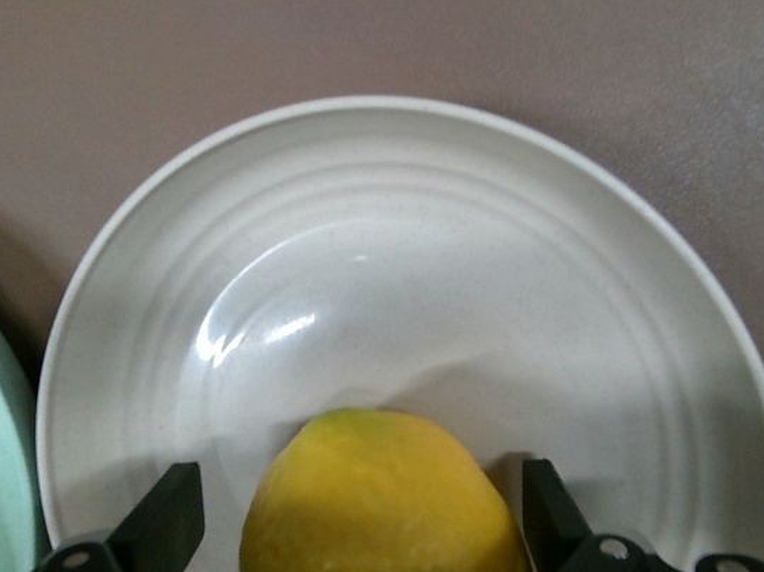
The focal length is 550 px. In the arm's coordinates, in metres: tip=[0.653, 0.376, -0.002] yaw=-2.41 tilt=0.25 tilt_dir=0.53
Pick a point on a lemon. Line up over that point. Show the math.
Lemon: at (375, 510)
Spot straight below the gripper: (363, 468)
Error right in the picture ≈ 0.017 m
Error up in the picture ≈ 0.013 m, after correcting for the viewing angle (in raw pixels, the point is below the landing spot)
Picture right, in the arm's axes = (cos(yaw), sin(yaw)) = (cos(-2.41), sin(-2.41)) = (-0.744, -0.668)
Picture up, in the arm's axes = (-sin(yaw), cos(yaw)) = (0.668, -0.744)
Move = error right · picture right + error up · picture up = 0.017 · (-0.744, -0.668) + 0.013 · (0.668, -0.744) = (-0.004, -0.021) m
Goal = tip + move = (0.653, 0.376) + (-0.004, -0.021) = (0.649, 0.355) m
Distance to move = √((-0.004)² + (-0.021)²) = 0.021 m
Lined up to begin with (within 0.02 m)? 0.021 ≥ 0.02, so no
